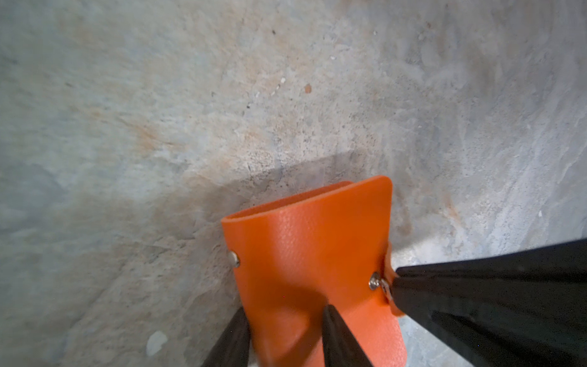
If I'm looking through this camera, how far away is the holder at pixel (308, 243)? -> approx. 8.1 cm
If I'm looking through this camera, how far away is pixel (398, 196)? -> approx. 12.8 cm
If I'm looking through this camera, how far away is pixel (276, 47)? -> approx. 9.2 cm
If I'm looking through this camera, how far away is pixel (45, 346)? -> approx. 6.5 cm
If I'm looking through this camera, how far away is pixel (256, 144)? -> approx. 9.1 cm
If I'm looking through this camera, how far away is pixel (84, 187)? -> approx. 6.8 cm
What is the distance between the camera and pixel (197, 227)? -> approx. 8.3 cm
